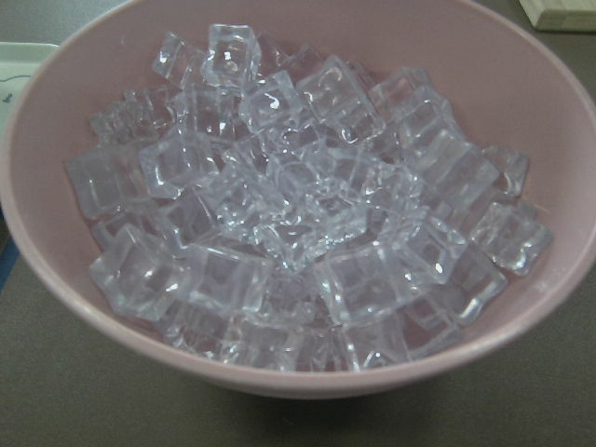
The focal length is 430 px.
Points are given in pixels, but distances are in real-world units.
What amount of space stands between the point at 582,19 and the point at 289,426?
0.390 meters

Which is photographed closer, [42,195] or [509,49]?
[42,195]

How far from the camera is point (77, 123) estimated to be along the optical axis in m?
0.176

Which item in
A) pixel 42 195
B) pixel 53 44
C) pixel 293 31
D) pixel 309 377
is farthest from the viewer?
pixel 53 44

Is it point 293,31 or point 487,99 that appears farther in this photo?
point 293,31

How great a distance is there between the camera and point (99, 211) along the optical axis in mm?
165

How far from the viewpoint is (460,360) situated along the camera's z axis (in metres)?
0.097

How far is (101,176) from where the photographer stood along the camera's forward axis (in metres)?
0.171

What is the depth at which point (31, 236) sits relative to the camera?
117 millimetres

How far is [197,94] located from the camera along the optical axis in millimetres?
205

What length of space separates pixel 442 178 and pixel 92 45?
0.514ft

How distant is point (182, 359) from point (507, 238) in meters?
0.118

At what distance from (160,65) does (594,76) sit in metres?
0.315

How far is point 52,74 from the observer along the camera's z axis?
16.4 cm

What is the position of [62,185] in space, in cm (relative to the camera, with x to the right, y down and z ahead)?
(-8.7, -1.5, 15.9)

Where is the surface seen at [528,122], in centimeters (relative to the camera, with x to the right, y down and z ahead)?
(9.9, -4.5, 18.6)

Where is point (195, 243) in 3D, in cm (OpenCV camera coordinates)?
(-3.9, 0.7, 16.5)

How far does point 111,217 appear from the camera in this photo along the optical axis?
171mm

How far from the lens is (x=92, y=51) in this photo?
0.594 ft

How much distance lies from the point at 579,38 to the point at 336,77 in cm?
27.1

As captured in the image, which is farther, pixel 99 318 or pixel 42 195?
pixel 42 195

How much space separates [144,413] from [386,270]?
118 mm

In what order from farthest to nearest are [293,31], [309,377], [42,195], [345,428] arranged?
[293,31] > [345,428] > [42,195] > [309,377]
